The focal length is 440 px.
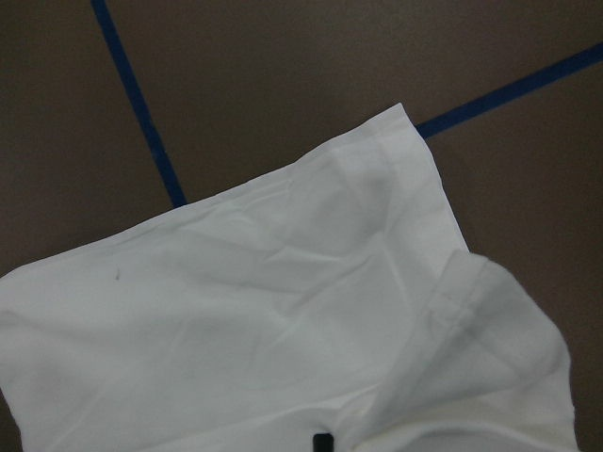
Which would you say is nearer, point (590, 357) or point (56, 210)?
point (590, 357)

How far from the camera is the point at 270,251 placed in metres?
0.28

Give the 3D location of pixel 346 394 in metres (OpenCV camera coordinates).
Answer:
(0.027, 0.104, 0.268)

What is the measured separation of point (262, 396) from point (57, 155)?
21.7 cm

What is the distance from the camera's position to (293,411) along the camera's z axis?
0.895 ft

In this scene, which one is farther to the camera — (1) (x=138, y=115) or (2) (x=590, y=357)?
(1) (x=138, y=115)

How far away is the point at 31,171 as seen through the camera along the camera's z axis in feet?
1.01

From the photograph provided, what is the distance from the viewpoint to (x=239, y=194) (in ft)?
0.93

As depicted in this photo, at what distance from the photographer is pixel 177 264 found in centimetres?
28.7

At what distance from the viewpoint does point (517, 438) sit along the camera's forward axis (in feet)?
0.72

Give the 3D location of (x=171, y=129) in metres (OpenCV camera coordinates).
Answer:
(-0.089, -0.064, 0.293)

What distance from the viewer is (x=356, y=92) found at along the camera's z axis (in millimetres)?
275

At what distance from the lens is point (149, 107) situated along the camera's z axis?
0.973ft

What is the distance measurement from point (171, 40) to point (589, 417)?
351 millimetres

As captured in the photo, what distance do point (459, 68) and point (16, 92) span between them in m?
0.30

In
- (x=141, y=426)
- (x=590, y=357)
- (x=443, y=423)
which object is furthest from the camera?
(x=141, y=426)

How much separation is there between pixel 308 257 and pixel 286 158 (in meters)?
0.07

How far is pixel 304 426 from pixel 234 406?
0.153 ft

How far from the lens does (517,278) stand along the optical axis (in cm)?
25.8

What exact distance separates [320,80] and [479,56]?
98 millimetres

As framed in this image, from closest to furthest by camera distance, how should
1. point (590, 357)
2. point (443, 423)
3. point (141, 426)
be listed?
point (443, 423) → point (590, 357) → point (141, 426)

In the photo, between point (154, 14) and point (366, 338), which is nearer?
point (366, 338)

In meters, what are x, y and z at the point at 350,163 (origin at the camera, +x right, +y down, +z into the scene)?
(0.030, -0.038, 0.269)
